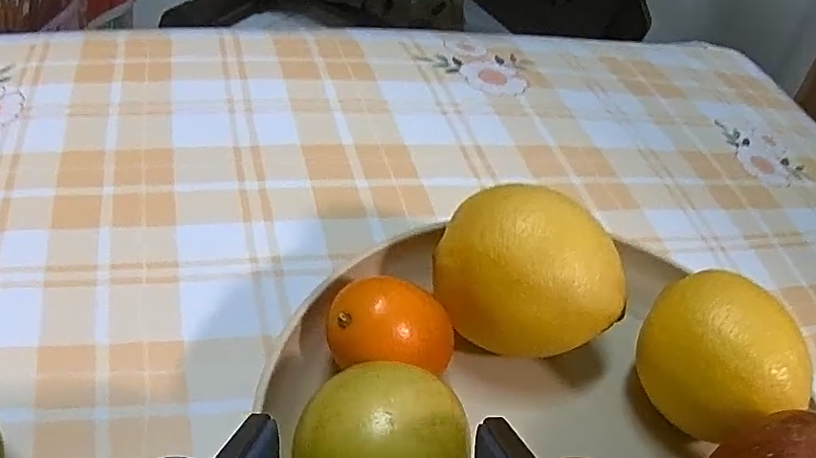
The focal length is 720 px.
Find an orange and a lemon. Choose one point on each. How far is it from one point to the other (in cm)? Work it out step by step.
Orange: at (379, 316), depth ≈ 19.5 cm
Lemon: at (528, 269), depth ≈ 20.5 cm
Offset across the image ≈ 4.5 cm
Depth offset = 20.5 − 19.5 = 1.0 cm
Distance = √(offset across the image² + depth offset²) = √(4.5² + 1.0²) = 4.6 cm
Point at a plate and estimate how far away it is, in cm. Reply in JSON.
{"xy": [581, 403], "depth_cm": 22.9}
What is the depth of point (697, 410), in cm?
20.5
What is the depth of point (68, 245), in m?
0.245
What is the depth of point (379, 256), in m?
0.230
